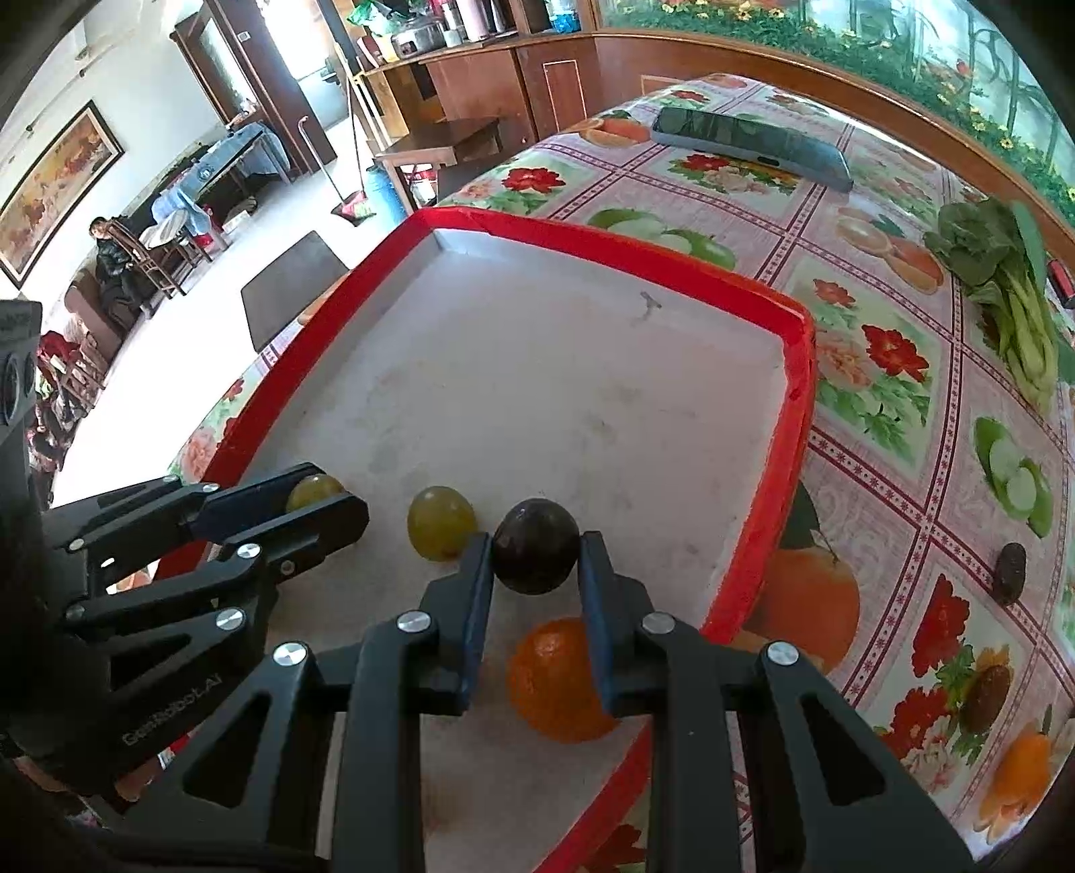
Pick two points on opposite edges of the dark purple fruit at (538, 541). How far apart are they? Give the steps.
Actual size ≈ 2.9 cm
Edges: (510, 589), (560, 505)
Apparent size = √((560 - 510)² + (589 - 505)²) = 98 px
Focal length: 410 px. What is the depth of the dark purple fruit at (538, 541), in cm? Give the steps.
Distance = focal length · actual size / apparent size = 410 · 2.9 / 98 = 12.1 cm
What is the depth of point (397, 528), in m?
0.147
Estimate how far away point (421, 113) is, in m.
1.420
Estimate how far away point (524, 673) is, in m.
0.096
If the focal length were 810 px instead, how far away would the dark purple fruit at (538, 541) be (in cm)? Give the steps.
Distance = focal length · actual size / apparent size = 810 · 2.9 / 98 = 24.0 cm
